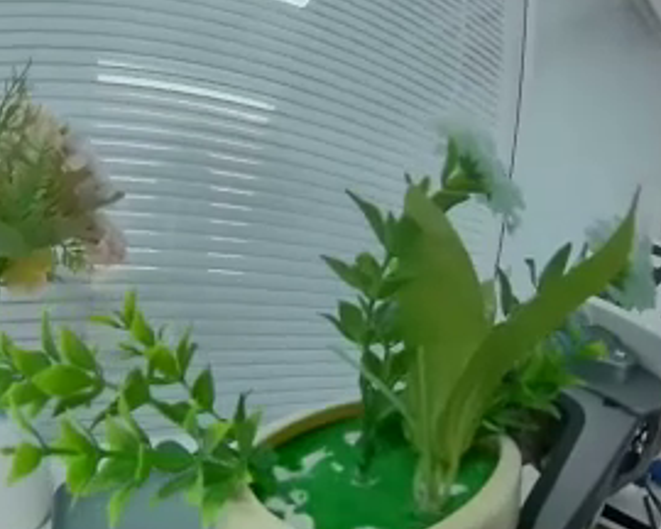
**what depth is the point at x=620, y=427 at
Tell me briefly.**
Roughly 11 centimetres.

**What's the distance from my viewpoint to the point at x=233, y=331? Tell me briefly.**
50 centimetres.

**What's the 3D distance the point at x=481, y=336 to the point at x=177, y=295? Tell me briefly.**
approx 45 centimetres

